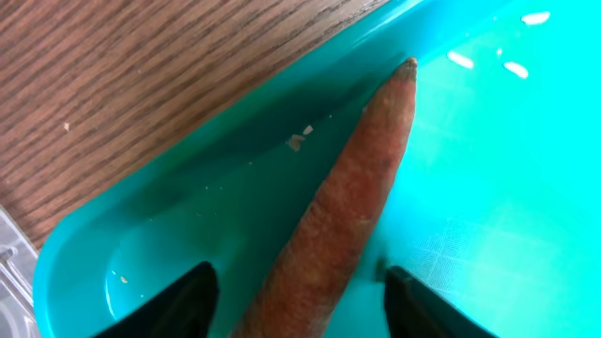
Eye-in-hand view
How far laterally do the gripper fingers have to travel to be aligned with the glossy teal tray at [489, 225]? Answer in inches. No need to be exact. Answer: Right 2 inches.
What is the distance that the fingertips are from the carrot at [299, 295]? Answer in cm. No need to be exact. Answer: 1 centimetre.
